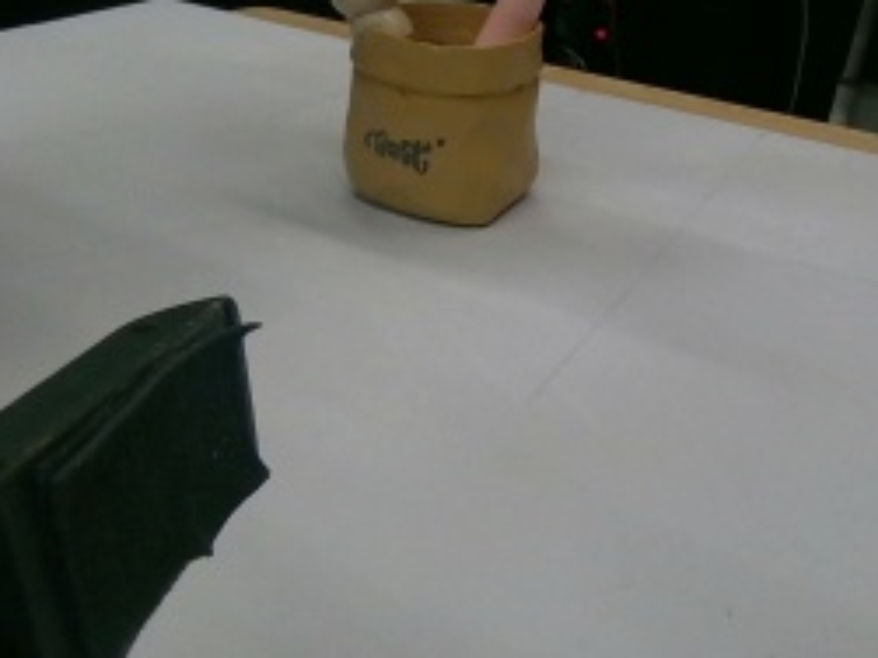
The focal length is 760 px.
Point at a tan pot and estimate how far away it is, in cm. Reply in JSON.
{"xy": [442, 96], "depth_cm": 29.1}
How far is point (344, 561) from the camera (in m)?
0.18
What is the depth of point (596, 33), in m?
2.03
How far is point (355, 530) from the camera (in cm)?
18.8
